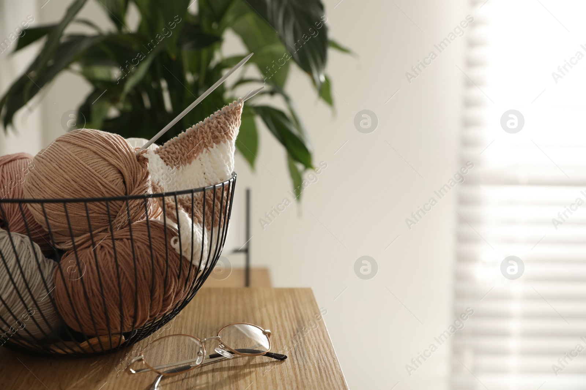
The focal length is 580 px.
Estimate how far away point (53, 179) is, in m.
0.464
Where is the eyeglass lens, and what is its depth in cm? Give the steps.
Position in the image: (174, 352)
Endpoints: (142, 355), (203, 350)
Apparent size = sqrt((203 - 142)^2 + (355 - 350)^2) = 61 px
Real size ≈ 5.6 cm
Distance from the camera = focal length * real size / apparent size = 580 * 5.6 / 61 = 53.2 cm
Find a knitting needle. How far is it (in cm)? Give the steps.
Position in the image: (195, 103)
Endpoints: (136, 154), (252, 52)
Apparent size = sqrt((252 - 136)^2 + (154 - 52)^2) = 154 px
Real size ≈ 13.4 cm
Distance from the camera = focal length * real size / apparent size = 580 * 13.4 / 154 = 50.5 cm
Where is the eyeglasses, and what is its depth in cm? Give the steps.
Position in the image: (195, 350)
Endpoints: (129, 364), (269, 339)
Apparent size = sqrt((269 - 129)^2 + (364 - 339)^2) = 142 px
Real size ≈ 13.2 cm
Distance from the camera = focal length * real size / apparent size = 580 * 13.2 / 142 = 53.9 cm
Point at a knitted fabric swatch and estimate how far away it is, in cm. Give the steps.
Position in the image: (196, 172)
Endpoints: (183, 254), (210, 115)
Apparent size = sqrt((210 - 183)^2 + (254 - 115)^2) = 142 px
Real size ≈ 12.2 cm
Distance from the camera = focal length * real size / apparent size = 580 * 12.2 / 142 = 49.8 cm
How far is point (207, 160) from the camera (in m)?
0.498
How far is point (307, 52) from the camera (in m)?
0.801
